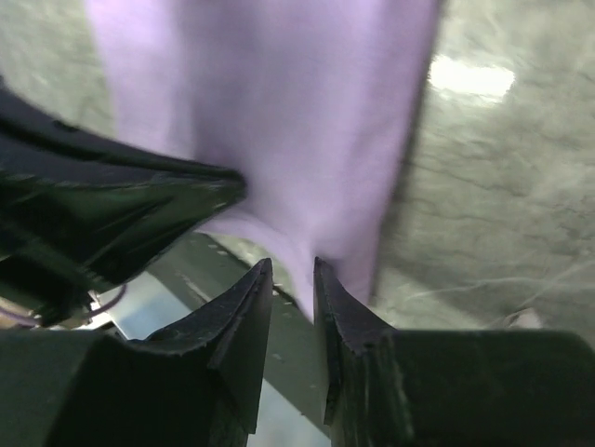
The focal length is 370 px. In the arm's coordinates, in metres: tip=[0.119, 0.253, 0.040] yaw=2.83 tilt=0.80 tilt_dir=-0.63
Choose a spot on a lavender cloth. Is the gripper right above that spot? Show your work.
Lavender cloth: pixel (292, 93)
Going straight down, the gripper lands at: (324, 243)
Offset right in the picture ≈ -0.025 m
Offset up in the picture ≈ 0.058 m
Picture right, in the arm's axes = (cos(yaw), sin(yaw)) = (cos(2.83), sin(2.83)) = (-0.952, 0.307)
Picture up, in the arm's axes = (-sin(yaw), cos(yaw)) = (-0.307, -0.952)
Move = offset right × picture right + offset up × picture up = -0.025 × (-0.952, 0.307) + 0.058 × (-0.307, -0.952) = (0.006, -0.063) m
Goal = tip + move = (0.119, 0.253) + (0.006, -0.063) = (0.125, 0.190) m
Distance to move = √(0.006² + (-0.063)²) = 0.063 m
Lined up (within 0.02 m)? 0.063 ≥ 0.02, so no
